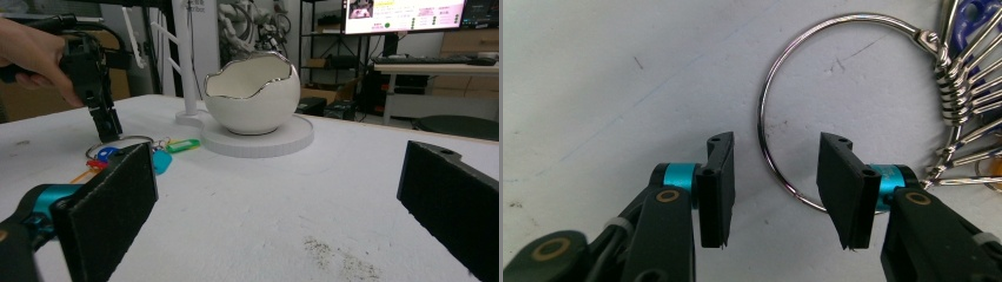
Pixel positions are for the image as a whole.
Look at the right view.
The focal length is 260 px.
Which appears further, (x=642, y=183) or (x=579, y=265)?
(x=642, y=183)

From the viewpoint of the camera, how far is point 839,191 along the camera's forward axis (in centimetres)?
8.0

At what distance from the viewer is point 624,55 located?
0.329 ft

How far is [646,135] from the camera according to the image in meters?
0.108

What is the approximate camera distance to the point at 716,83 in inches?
4.11

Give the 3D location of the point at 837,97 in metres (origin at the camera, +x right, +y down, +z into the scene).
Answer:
(0.036, -0.019, 0.108)

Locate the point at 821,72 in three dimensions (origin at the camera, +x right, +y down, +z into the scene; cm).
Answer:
(2.8, -2.8, 10.5)

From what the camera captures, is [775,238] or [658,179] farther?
[775,238]

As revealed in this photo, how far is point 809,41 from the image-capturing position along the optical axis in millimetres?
102

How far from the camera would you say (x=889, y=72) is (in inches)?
4.20

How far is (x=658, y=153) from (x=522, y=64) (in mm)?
62

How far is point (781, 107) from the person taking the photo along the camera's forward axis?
108 mm

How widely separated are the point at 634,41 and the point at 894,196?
0.105 m

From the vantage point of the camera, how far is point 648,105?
0.105m

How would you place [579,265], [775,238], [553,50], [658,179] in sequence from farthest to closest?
[775,238] → [553,50] → [658,179] → [579,265]

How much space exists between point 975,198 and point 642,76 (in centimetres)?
16.2

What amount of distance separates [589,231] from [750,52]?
108 mm
